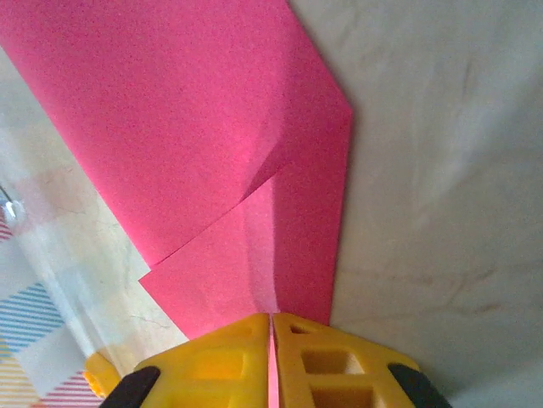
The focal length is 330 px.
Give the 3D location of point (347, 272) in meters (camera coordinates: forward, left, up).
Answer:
(0.068, -0.016, -0.014)

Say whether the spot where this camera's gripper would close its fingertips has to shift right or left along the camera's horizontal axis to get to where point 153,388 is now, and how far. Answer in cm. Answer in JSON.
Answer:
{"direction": "left", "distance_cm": 2.1}

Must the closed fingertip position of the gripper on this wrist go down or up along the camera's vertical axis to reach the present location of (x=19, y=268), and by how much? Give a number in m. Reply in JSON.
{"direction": "down", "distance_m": 0.070}

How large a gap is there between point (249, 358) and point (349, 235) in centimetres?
3.2

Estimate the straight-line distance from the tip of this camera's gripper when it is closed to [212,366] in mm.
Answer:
24

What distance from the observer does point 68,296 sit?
0.359 metres

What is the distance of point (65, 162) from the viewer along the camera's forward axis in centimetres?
16.7

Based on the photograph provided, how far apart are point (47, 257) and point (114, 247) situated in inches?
9.03

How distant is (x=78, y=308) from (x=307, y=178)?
1.216ft

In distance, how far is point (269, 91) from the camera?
61 mm

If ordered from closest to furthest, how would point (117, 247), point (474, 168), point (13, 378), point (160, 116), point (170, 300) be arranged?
point (474, 168)
point (160, 116)
point (170, 300)
point (117, 247)
point (13, 378)

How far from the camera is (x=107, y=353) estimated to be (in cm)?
34.0

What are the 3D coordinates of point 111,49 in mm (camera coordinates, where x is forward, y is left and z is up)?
(88, 41, 41)

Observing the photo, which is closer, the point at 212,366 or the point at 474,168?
the point at 474,168

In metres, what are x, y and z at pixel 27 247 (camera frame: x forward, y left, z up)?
(0.436, 0.317, -0.056)

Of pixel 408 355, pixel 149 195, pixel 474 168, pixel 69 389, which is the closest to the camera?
pixel 474 168

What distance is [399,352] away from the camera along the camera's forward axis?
6.7 centimetres

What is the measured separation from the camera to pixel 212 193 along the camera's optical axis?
0.085 m

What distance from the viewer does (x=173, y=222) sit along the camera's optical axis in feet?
0.341

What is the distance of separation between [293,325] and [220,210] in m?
0.034

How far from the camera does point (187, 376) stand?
2.42 inches

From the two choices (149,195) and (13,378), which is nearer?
(149,195)

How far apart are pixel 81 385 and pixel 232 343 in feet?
2.216

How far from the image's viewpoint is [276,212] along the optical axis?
0.072m

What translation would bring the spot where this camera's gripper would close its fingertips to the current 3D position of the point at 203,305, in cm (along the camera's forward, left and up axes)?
(2.1, 2.4, 0.1)

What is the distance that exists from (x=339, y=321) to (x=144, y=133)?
0.072 m

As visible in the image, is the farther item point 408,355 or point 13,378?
point 13,378
